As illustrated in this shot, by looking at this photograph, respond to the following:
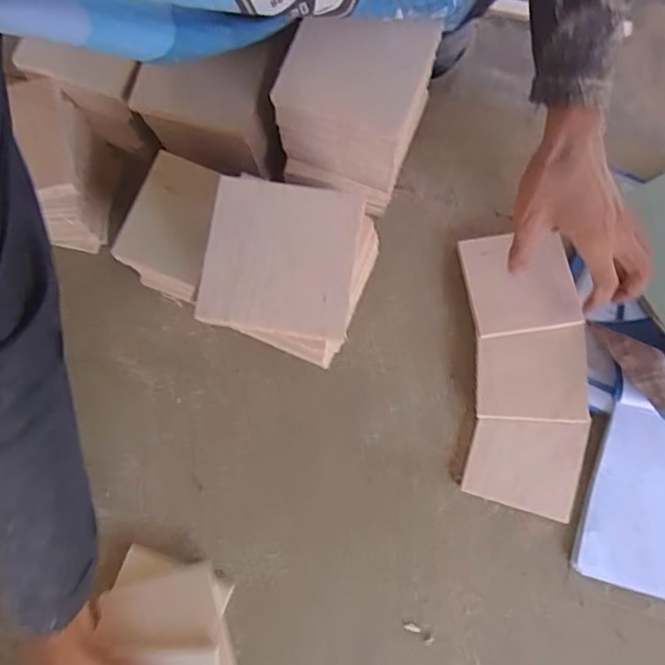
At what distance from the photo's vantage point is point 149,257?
19.72 inches

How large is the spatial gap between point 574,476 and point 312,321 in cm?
31.7

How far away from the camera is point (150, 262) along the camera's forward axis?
0.500 metres

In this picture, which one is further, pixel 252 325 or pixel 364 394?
pixel 364 394

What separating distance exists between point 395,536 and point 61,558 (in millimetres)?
281

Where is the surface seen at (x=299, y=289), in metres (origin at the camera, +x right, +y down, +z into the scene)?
(-0.022, -0.029, 0.391)

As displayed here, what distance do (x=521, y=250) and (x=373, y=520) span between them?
277 mm

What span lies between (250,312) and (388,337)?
0.216 meters

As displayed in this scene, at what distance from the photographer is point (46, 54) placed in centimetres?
49.1

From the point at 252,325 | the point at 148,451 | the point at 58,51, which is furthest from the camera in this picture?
the point at 148,451

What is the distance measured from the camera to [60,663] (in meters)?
0.439

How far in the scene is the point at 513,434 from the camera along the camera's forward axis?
0.546 m

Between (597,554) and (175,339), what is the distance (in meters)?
0.442

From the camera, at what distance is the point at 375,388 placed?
0.566 meters

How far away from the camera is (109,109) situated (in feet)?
1.741

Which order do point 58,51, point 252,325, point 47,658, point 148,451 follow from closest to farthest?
point 252,325 < point 47,658 < point 58,51 < point 148,451

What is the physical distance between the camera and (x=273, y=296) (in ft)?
1.278

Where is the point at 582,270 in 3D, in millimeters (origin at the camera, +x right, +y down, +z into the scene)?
(238, -59, 557)

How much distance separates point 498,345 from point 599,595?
9.44 inches

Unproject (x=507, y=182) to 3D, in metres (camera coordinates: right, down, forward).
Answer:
(0.177, -0.152, 0.593)

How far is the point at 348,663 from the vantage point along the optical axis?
1.717ft

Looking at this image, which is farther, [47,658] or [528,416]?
[528,416]

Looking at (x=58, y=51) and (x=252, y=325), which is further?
(x=58, y=51)
